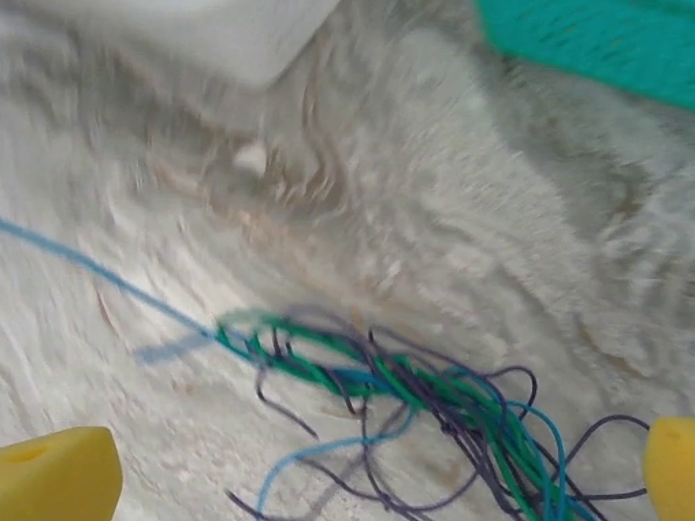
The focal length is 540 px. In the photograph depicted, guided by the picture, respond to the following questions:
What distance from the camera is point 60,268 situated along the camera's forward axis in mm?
295

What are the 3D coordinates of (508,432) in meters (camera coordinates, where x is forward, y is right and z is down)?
(0.222, 0.068, 0.072)

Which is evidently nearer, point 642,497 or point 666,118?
point 642,497

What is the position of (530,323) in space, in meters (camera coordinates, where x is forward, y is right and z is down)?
(0.243, 0.084, 0.029)

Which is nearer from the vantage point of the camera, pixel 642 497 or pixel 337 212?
pixel 642 497

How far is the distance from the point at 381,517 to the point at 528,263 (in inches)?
5.19

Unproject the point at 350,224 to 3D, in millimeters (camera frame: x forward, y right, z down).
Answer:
(275, 2, -18)

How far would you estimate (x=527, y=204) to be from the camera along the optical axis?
0.863 ft

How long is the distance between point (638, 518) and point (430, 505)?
0.272ft

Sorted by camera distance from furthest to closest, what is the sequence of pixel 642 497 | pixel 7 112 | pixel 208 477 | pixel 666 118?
pixel 7 112 → pixel 666 118 → pixel 208 477 → pixel 642 497

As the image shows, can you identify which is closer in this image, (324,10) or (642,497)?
(642,497)

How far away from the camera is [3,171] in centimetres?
32.7

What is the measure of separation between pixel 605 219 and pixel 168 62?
273mm

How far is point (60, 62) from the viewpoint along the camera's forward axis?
1.154 ft

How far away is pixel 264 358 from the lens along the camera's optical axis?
25.6 centimetres

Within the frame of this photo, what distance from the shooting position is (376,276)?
0.864 ft

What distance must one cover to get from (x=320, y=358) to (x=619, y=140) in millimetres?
188

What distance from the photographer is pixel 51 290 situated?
0.957 ft

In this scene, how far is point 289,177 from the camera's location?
0.29m

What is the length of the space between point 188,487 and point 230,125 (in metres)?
0.19

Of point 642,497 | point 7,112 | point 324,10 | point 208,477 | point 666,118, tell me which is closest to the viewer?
point 642,497

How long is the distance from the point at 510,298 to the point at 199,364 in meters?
0.15

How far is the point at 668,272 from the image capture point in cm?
23.9
